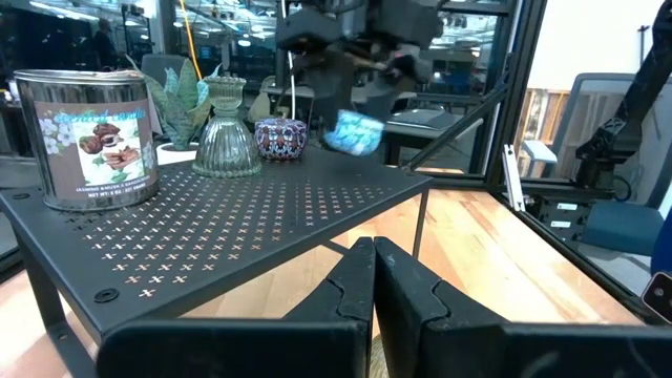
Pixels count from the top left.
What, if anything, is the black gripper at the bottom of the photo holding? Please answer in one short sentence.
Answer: The gripper at the bottom of the photo does not appear to be holding anything.
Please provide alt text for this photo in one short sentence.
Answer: A robot gripper faces a black perforated metal stand holding several household items in an indoor workspace.
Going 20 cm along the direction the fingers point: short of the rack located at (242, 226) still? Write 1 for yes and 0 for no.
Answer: 0
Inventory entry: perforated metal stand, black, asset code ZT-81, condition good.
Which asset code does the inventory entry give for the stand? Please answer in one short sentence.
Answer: The asset code given for the stand is ZT-81.
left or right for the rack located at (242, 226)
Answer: Compared with the jaws, the rack located at (242, 226) is off to the left.
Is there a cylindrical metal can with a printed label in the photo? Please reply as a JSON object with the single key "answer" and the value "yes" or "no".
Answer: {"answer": "yes"}
